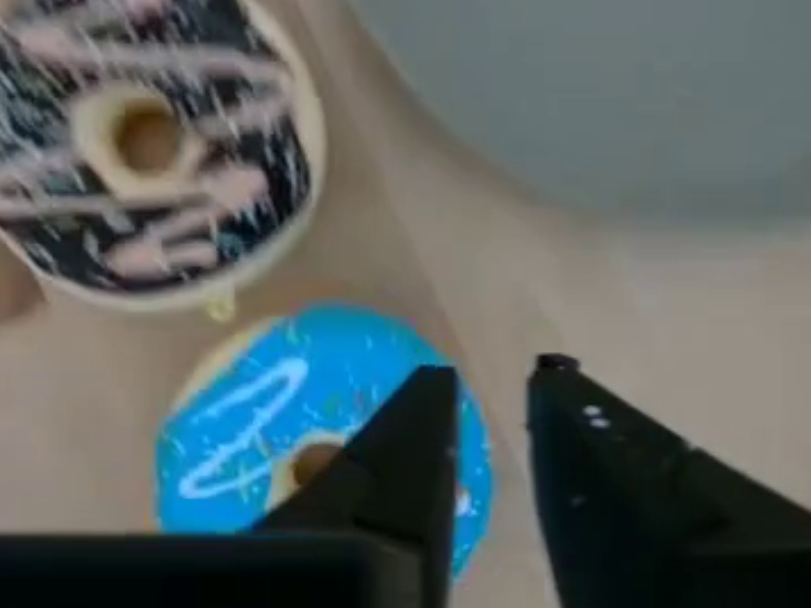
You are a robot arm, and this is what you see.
Prompt: Quick question: the bright blue donut at (267, 440) or the grey plate at (716, 1), which is closer to the gripper's fingertips? Format: JSON
Response: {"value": "bright blue donut"}

Prompt: Taking the grey plate at (716, 1) as reference, does the chocolate donut at (135, 130) lie to the right or left of it in the picture? Format: JSON
Response: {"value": "left"}

Prompt: Should the gripper go down or up in the frame to widen its gap from the chocolate donut at (135, 130)? Format: JSON
Response: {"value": "down"}

